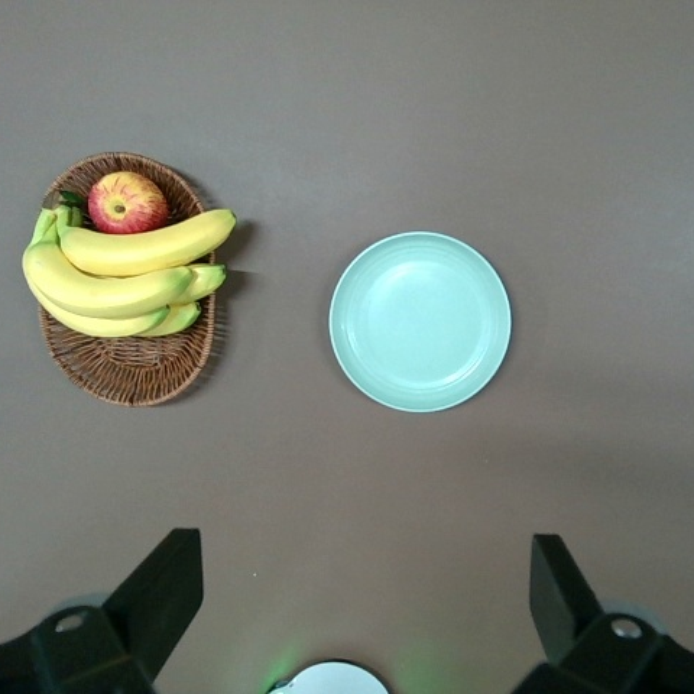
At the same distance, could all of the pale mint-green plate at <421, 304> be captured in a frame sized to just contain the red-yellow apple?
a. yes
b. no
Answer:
b
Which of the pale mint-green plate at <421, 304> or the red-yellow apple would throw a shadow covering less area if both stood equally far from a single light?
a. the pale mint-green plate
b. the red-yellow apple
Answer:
b
